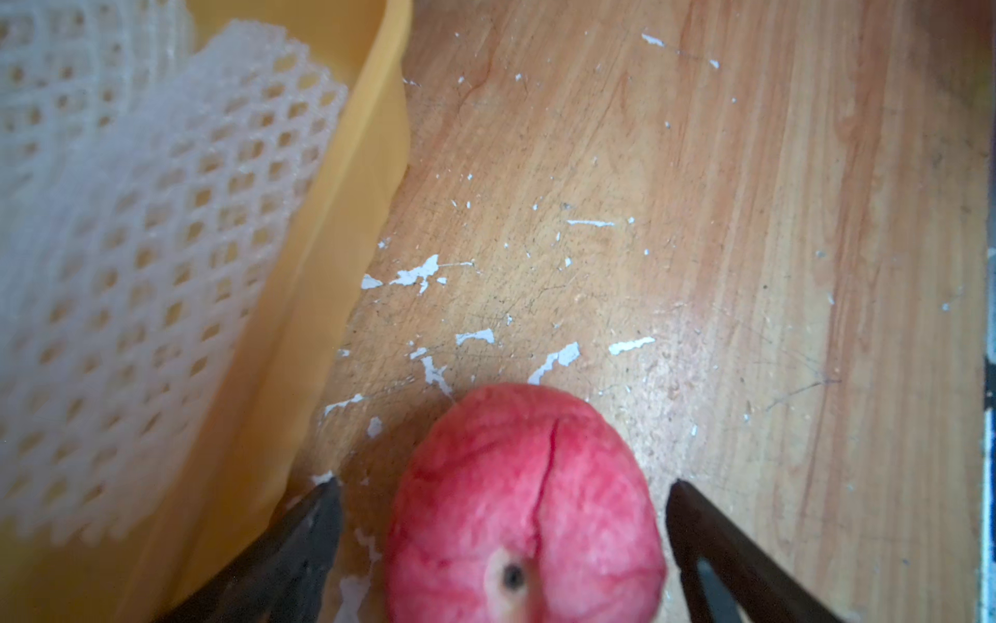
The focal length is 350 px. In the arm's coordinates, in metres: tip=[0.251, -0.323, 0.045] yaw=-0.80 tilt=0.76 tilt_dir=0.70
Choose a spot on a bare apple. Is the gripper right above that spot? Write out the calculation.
Bare apple: at (524, 502)
Spot straight below the gripper: (504, 498)
Offset right in the image ~ 0.002 m
Offset up in the image ~ 0.006 m
Image right, in the arm's axes = (cos(yaw), sin(yaw)) = (cos(-0.80), sin(-0.80)) = (0.697, -0.717)
Image up, in the arm's axes = (-sin(yaw), cos(yaw)) = (0.717, 0.697)
Move = offset right * image right + offset up * image up = 0.002 * (0.697, -0.717) + 0.006 * (0.717, 0.697) = (0.006, 0.003) m
Target = tip + move = (0.251, -0.323) + (0.006, 0.003) = (0.257, -0.320) m
Distance to move = sqrt(0.006**2 + 0.003**2) = 0.007 m
Lined up (within 0.02 m)? 0.007 < 0.02, so yes
